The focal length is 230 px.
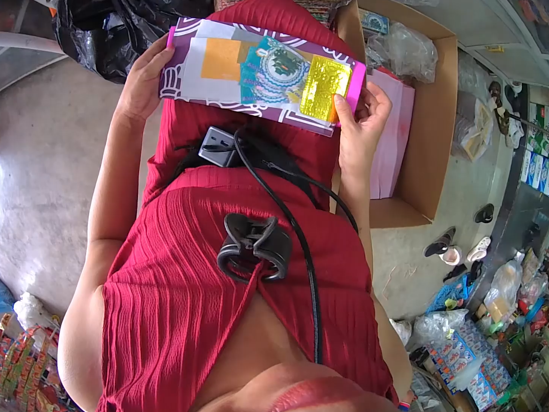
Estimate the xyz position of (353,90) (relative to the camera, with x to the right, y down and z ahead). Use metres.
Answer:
(0.123, -0.178, 0.314)

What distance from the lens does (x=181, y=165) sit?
330 mm

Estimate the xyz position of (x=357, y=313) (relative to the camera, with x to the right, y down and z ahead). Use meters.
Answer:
(0.075, 0.096, 0.184)

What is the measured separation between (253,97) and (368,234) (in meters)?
0.280

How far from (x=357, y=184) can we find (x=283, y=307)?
0.756ft

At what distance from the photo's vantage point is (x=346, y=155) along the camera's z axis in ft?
1.041

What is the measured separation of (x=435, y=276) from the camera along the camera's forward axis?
128.9 cm

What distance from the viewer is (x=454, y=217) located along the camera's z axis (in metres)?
1.054

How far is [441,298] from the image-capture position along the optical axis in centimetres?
142.2

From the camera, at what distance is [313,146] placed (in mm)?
354

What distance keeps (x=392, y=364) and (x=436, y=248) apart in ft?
4.231

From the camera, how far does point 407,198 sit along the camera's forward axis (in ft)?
2.670

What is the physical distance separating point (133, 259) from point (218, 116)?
0.250m

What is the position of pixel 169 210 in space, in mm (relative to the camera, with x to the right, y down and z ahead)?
(-85, 4, 176)

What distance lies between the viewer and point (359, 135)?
0.982 feet

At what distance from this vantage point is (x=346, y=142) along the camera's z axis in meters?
0.312

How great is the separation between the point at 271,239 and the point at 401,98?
88.0 centimetres

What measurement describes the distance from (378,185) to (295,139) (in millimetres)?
631
